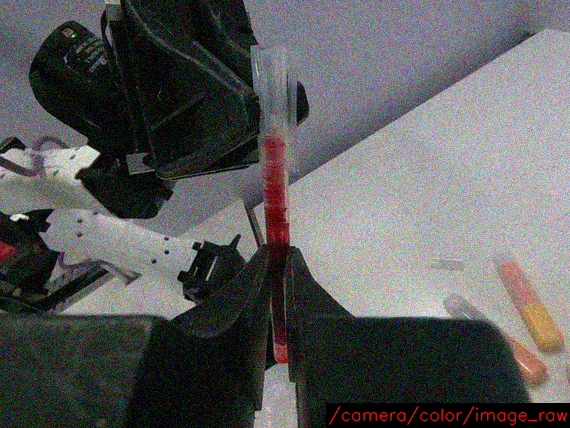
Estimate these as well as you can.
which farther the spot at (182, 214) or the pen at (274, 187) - the spot at (182, 214)
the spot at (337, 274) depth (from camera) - 54 centimetres
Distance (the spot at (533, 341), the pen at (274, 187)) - 38 centimetres
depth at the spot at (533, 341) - 36 centimetres
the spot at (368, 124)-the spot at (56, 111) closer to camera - the spot at (56, 111)
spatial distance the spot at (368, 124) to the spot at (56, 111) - 62 centimetres
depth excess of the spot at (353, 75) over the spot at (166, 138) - 52 centimetres
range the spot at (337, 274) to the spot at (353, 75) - 40 centimetres
